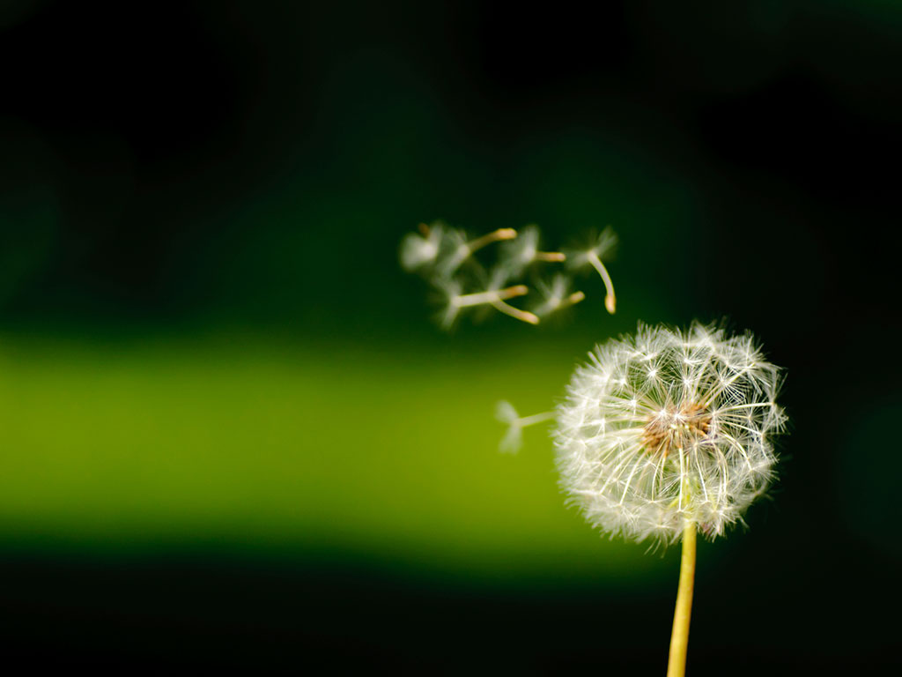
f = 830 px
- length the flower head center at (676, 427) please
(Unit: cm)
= 1.3
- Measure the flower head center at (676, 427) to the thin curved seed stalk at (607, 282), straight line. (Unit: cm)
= 2.8
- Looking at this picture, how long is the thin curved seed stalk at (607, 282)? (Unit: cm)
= 1.2
